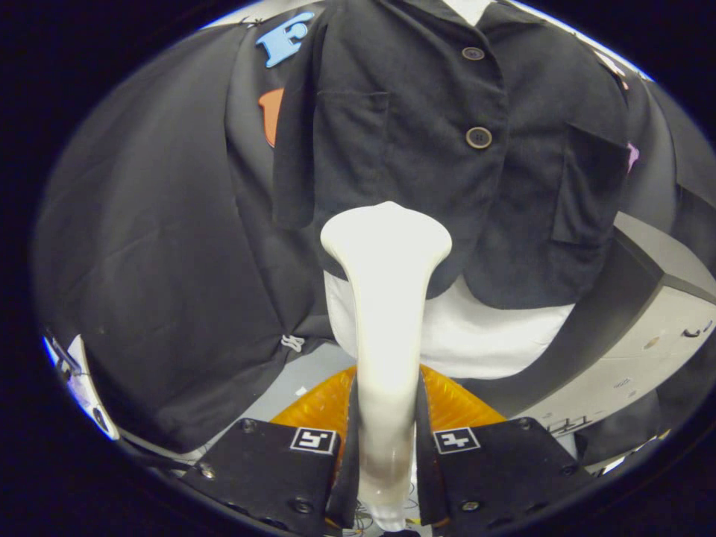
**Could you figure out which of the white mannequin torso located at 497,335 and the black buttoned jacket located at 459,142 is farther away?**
the white mannequin torso

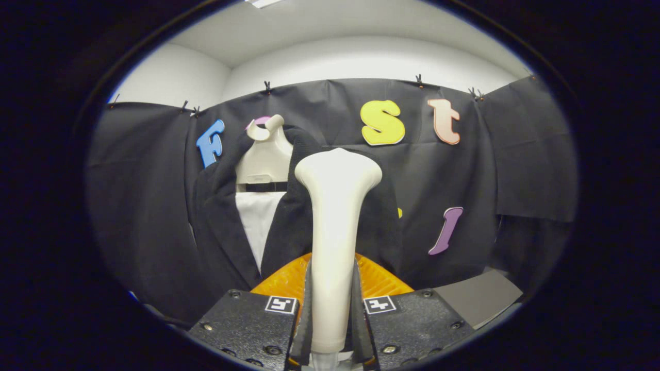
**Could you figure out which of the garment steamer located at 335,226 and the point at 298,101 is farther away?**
the point at 298,101

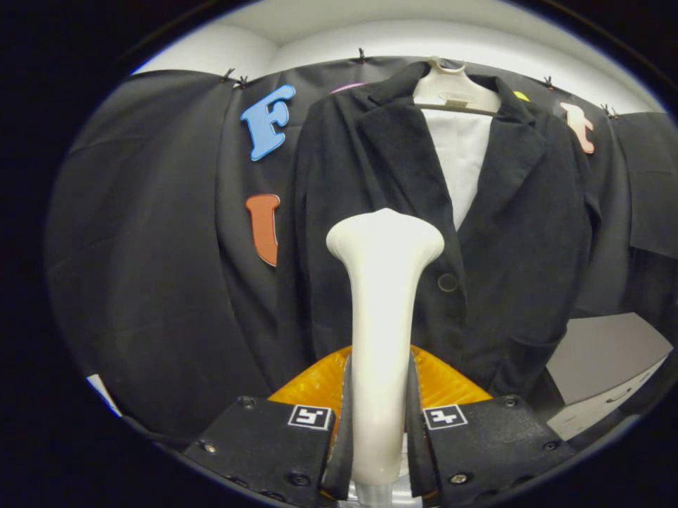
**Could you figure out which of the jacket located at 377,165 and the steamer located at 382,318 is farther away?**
the jacket

